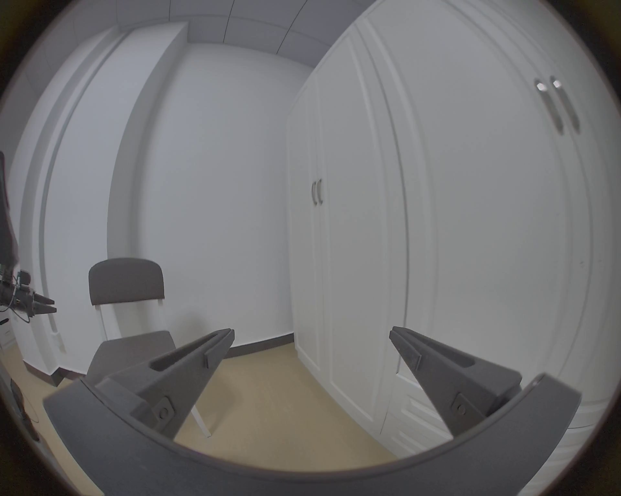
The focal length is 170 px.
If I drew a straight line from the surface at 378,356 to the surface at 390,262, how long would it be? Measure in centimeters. Estimated: 30.7 cm.
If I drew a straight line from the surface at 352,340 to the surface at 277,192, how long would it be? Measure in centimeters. Estimated: 109.6 cm.
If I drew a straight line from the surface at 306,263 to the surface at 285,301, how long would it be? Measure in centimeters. Estimated: 55.6 cm.
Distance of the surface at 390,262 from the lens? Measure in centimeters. 41.9 cm from the camera.
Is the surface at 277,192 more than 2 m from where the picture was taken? no
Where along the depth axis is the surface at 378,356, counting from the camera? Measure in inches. Roughly 17.8 in from the viewpoint.
